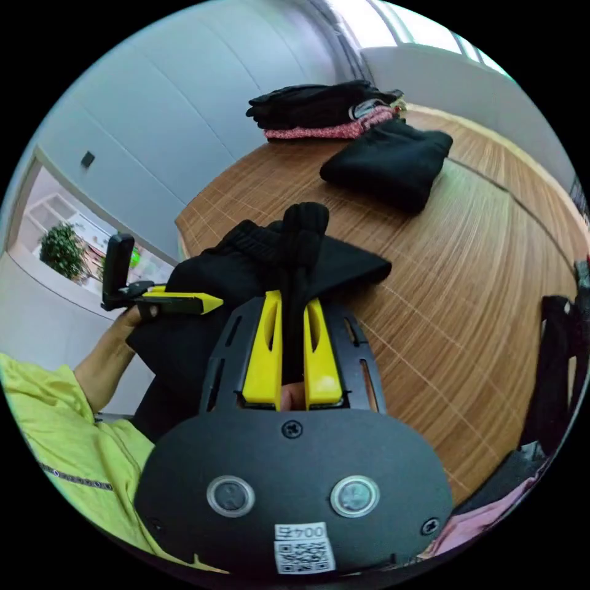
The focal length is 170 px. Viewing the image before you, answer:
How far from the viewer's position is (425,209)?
0.773 feet

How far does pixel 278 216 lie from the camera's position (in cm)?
36.2

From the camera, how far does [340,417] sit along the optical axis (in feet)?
0.154

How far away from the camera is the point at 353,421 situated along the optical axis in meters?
0.045
